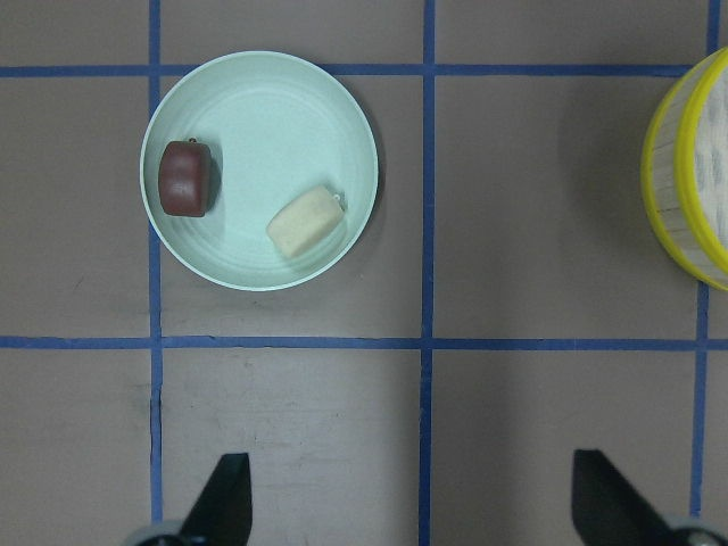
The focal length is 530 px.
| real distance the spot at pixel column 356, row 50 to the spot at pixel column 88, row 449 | 17 in |
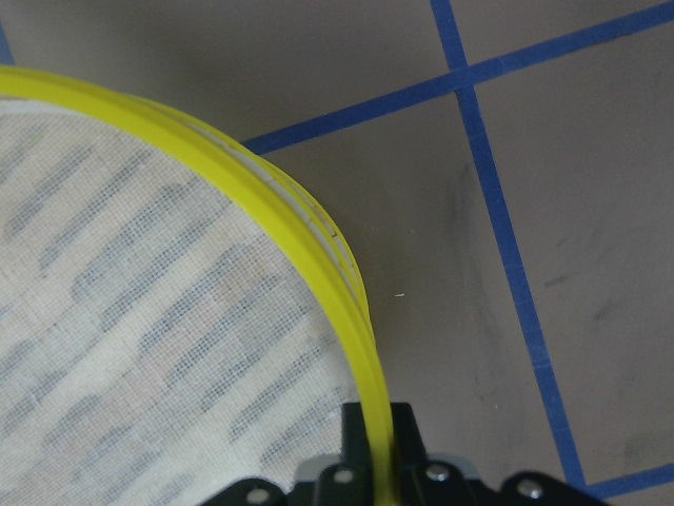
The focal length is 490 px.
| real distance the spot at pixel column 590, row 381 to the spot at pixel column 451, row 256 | 4 in |
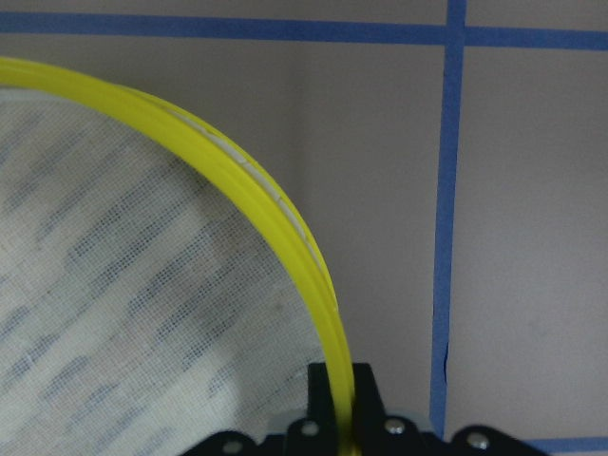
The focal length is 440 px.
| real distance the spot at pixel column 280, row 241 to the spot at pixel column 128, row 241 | 4 in |
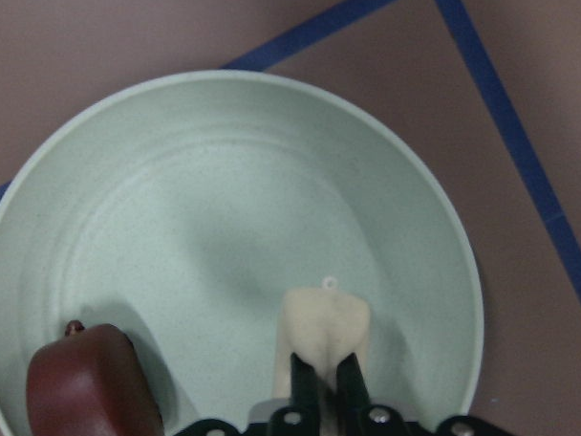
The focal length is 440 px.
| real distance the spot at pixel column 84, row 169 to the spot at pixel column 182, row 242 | 2 in |
